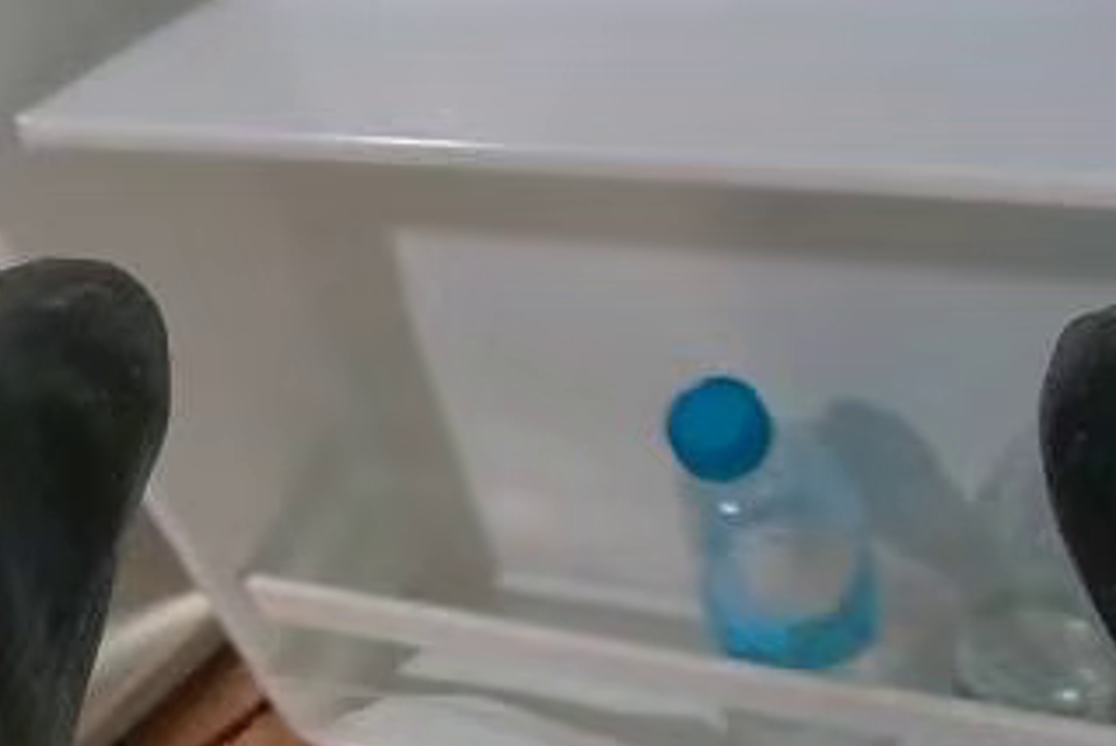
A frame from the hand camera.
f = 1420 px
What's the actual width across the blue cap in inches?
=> About 1.2 inches across.
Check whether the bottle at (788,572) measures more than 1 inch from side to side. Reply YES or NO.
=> YES
